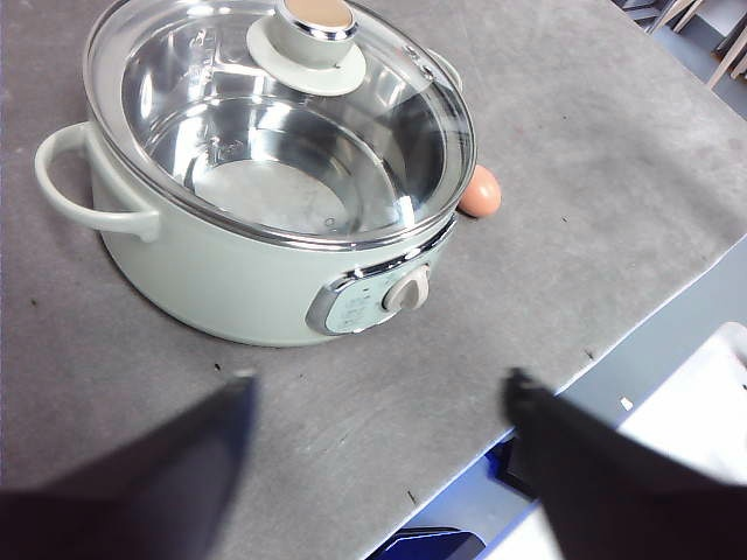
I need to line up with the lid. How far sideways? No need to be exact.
Estimate: 0.07m to the left.
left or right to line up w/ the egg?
For the egg, it's right.
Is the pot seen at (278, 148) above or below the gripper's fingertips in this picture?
In the picture, the pot seen at (278, 148) is above the gripper's fingertips.
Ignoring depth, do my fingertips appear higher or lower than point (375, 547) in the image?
The fingertips are higher in the image.
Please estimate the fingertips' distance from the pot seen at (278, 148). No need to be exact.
I'd put it at 0.36m.
